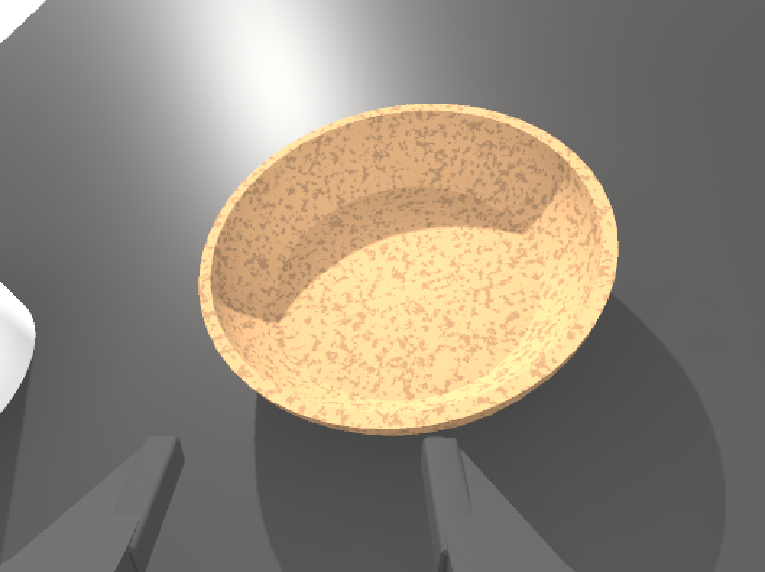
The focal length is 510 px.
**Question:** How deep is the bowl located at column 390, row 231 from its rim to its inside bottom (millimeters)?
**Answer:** 21 millimetres

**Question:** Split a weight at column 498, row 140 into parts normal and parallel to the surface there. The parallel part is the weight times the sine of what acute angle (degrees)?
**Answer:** 74 degrees

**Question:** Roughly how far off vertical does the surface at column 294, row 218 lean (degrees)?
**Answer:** 43 degrees

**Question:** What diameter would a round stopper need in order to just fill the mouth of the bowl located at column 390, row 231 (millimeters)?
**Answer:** 101 millimetres

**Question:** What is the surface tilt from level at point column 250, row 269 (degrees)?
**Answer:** 53 degrees

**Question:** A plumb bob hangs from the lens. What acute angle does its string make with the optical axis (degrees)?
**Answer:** 37 degrees

